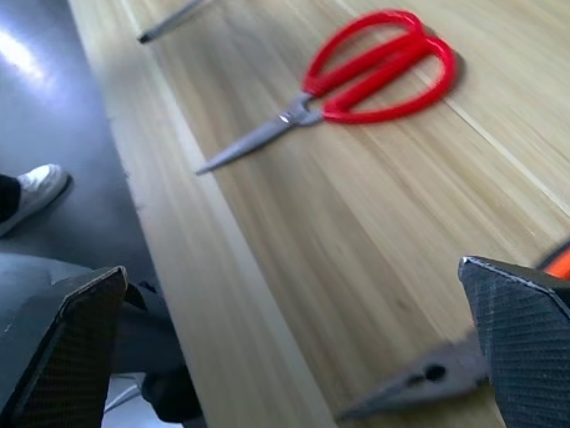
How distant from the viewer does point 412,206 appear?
0.26 meters

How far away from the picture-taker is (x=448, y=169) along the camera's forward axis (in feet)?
0.87

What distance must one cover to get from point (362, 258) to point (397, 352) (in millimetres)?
51

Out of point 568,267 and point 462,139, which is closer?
point 568,267

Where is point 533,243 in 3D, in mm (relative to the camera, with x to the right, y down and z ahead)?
(112, 14, 228)

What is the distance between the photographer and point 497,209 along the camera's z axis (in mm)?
244

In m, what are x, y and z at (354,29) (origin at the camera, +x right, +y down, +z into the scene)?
(0.046, -0.123, 0.339)

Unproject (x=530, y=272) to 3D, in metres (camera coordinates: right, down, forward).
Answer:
(0.043, 0.010, 0.088)

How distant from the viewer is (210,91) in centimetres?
36.0

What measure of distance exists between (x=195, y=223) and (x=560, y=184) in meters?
0.19

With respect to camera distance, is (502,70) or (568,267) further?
(502,70)

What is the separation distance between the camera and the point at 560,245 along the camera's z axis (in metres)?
0.22

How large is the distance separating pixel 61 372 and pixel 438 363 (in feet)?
0.56

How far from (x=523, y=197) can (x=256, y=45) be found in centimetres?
22.4

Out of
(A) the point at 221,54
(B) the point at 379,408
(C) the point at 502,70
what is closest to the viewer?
(B) the point at 379,408

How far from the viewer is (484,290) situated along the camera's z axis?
9.6 centimetres

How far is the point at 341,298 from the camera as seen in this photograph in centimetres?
24.1

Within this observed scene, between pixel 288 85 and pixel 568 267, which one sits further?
pixel 288 85

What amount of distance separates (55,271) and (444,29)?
0.34 metres

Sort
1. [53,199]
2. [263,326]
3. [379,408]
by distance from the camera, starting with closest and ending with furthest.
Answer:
[379,408]
[263,326]
[53,199]

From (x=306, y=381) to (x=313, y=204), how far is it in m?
0.10

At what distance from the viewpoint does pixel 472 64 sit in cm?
30.2

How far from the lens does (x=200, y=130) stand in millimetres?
340
